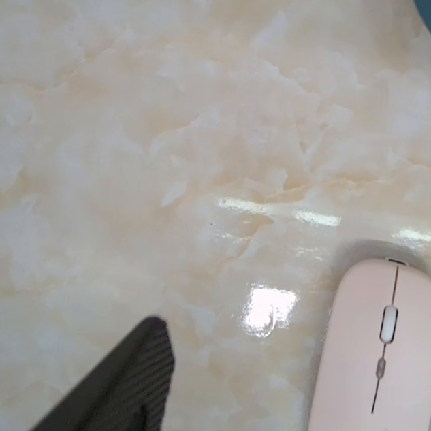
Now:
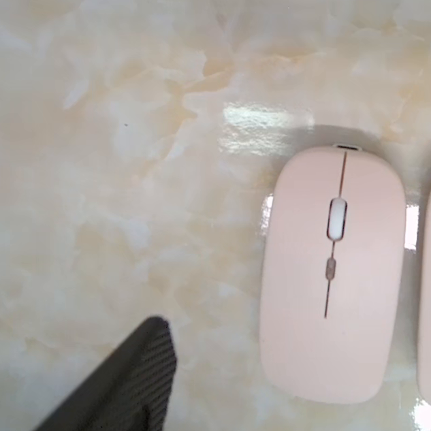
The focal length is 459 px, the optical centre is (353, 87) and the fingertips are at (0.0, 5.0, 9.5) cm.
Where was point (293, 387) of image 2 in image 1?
out of view
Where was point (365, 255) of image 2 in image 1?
[409, 358]
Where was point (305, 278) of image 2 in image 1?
[357, 375]
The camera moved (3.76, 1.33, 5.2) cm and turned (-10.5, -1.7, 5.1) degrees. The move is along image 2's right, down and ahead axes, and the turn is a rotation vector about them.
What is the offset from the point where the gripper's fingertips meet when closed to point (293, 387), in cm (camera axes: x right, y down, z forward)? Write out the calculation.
Same point in image 1: out of view, so can't triangulate
Depth ≈ 20.4 cm
Right of the camera ≈ -2.7 cm
Down from the camera ≈ 12.5 cm
Offset = (right, down, depth) - fingertips = (-2.7, 12.5, 20.4) - (0.0, 5.0, 9.5) = (-2.7, 7.5, 10.9) cm
Between the fingers? no
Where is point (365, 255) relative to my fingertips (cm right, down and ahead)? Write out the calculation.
Same point in image 1: (409, 358)
Lens distortion: small
Without the rotation = (409, 358) rotated by (10.5, 1.7, -5.1) degrees = (436, 250)
Disparity in x = 436 - 365 = 71 px
Pixels from centre = 436 - 353 = 83 px
Depth = (focal length × move right - pixels from centre × move ahead) / disparity = (459 × 3.76 - 83 × 5.2) / 71 = (1725.84 - 431.6) / 71 = 1294.24 / 71 = 18.2 cm
Right of the camera ≈ 0.5 cm
Down from the camera ≈ 6.3 cm
Offset = (right, down, depth) - fingertips = (0.5, 6.3, 18.2) - (0.0, 5.0, 9.5) = (0.5, 1.3, 8.7) cm
Between the fingers? no
